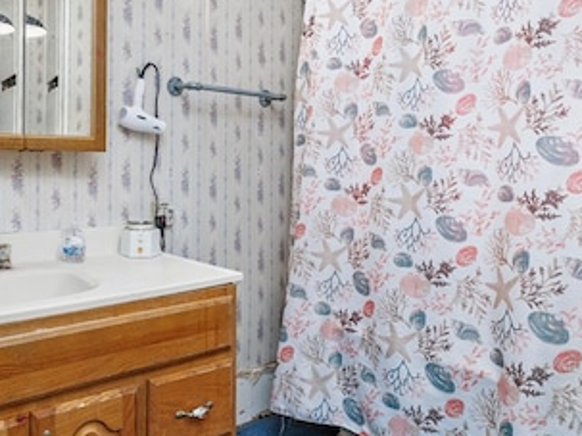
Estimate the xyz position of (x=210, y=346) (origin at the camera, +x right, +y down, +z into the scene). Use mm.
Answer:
(-230, 342, 1375)

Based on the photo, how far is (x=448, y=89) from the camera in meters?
1.64

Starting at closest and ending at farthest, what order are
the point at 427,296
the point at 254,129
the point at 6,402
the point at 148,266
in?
the point at 6,402 → the point at 148,266 → the point at 427,296 → the point at 254,129

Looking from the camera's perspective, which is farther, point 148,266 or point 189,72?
point 189,72

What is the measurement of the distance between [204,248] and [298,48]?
0.98 metres

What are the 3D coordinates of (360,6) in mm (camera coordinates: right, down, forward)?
(229, -755, 1810)

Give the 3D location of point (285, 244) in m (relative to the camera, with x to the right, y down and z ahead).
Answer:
(-0.05, 0.11, 2.26)

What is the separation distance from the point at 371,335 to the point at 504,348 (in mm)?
405

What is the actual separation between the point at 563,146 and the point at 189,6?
1246 mm

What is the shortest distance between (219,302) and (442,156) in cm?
82

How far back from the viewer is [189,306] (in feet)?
4.29

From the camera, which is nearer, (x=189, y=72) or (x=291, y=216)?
(x=189, y=72)

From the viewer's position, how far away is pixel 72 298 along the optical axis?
1051mm

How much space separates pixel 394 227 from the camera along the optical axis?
69.7 inches

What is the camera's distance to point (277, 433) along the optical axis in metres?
2.14

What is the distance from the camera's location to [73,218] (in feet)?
4.99

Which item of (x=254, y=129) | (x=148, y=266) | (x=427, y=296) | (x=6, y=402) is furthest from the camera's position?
(x=254, y=129)

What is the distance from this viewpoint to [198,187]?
188 centimetres

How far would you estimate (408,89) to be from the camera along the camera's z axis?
5.64 feet

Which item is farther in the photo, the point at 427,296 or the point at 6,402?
the point at 427,296

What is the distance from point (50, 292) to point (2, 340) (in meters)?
0.39

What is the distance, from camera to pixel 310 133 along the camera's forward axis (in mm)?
1938

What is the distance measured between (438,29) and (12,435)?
5.23 ft
